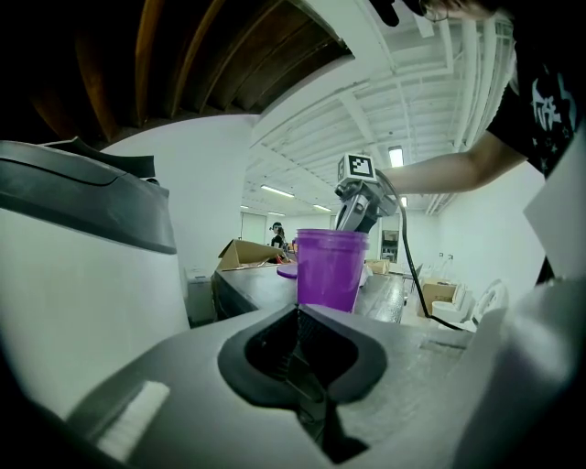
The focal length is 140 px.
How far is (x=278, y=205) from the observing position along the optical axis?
512.6 cm

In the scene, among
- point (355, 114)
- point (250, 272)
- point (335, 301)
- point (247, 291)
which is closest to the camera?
point (335, 301)

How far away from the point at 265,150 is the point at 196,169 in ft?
5.508

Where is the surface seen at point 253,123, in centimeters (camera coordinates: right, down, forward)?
(-53.1, -143.6, 143.6)

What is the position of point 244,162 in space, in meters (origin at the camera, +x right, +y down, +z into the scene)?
(-0.603, -0.868, 1.473)

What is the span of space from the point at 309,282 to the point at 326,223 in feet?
16.560

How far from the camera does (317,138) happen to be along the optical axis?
6.510ft

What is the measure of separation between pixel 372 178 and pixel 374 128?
6.807 feet

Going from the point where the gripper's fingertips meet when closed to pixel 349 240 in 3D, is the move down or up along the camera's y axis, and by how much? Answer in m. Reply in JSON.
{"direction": "up", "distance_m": 0.045}

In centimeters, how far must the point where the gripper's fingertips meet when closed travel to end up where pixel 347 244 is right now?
15.8

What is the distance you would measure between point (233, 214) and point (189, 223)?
482 millimetres

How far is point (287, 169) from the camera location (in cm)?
295.7

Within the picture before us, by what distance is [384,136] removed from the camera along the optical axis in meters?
1.564

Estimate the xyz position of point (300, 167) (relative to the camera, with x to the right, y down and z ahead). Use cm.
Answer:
(13.6, -158.5, 299.8)

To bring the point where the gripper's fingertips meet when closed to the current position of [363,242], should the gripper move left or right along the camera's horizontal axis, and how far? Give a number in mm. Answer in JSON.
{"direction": "right", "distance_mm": 123}

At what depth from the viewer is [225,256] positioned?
94.2 cm

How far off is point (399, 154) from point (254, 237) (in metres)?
4.758

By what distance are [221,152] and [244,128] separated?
462mm

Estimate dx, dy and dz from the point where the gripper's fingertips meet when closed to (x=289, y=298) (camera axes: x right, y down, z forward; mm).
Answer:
(-20, 96, 203)

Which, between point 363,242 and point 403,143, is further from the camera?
point 403,143

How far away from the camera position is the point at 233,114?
47.18 inches

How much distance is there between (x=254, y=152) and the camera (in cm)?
228.3

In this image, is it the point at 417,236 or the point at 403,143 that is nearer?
the point at 403,143

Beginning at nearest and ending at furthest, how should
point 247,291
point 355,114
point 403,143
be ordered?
point 247,291
point 355,114
point 403,143

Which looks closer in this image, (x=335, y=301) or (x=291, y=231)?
(x=335, y=301)

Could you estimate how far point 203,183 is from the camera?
45.25 inches

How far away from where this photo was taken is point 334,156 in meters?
2.422
